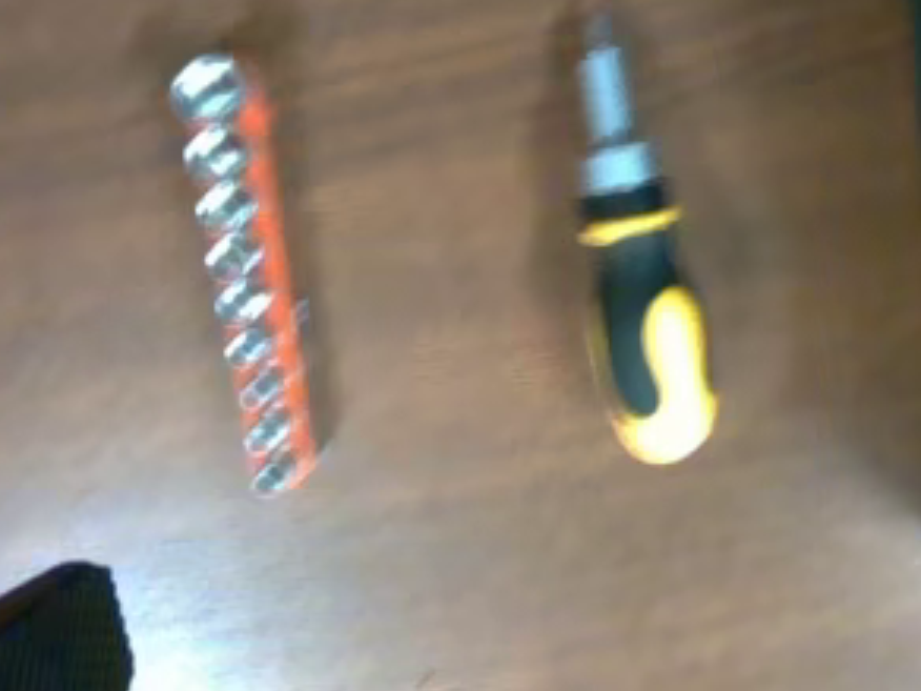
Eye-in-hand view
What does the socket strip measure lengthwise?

12.2 cm

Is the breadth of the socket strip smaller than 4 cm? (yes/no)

Yes

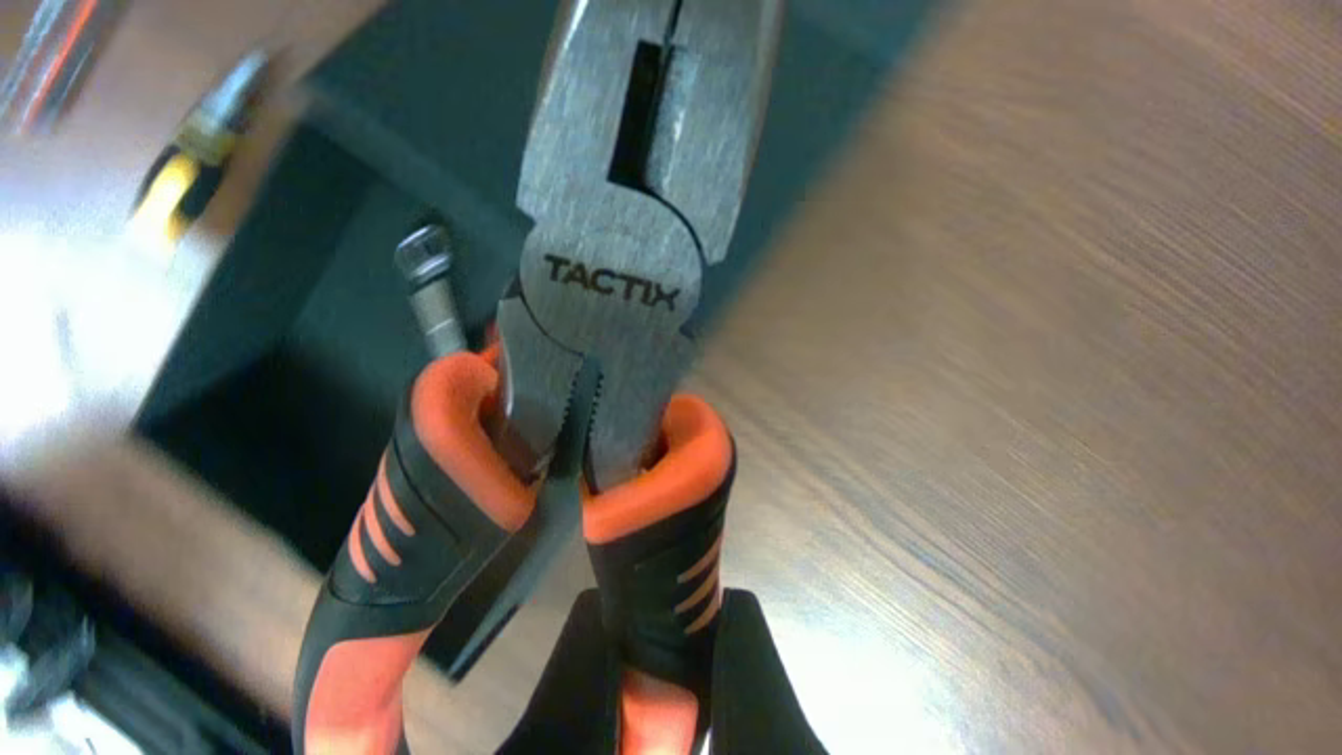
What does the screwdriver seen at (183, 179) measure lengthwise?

12.1 cm

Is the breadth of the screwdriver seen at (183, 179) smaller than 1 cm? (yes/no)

No

